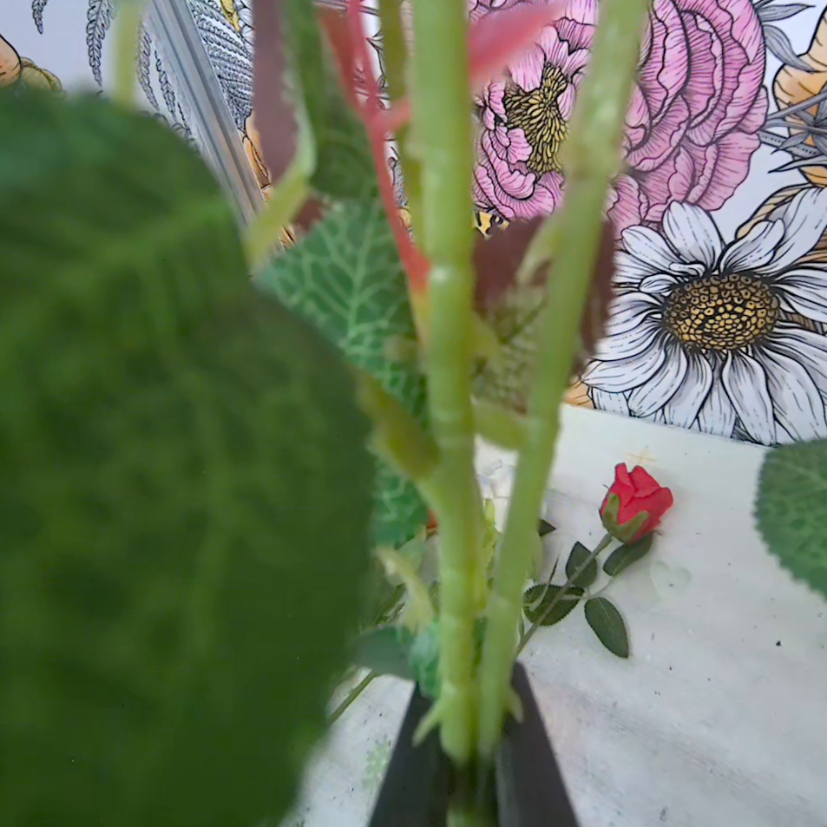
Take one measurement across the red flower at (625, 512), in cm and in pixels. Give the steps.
Actual size ≈ 5.8 cm
Endpoints: (612, 534), (651, 475)
Size in the image = √((651 − 612)² + (534 − 475)²) = 71 px
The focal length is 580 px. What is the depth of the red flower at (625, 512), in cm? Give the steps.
Distance from the camera = focal length × actual size ÷ size in the image = 580 × 5.8 ÷ 71 = 47.4 cm
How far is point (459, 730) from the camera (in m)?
0.078
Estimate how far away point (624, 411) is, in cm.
68.0
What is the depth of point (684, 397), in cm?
62.4
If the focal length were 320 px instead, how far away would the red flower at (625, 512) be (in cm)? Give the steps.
Distance from the camera = focal length × actual size ÷ size in the image = 320 × 5.8 ÷ 71 = 26.1 cm
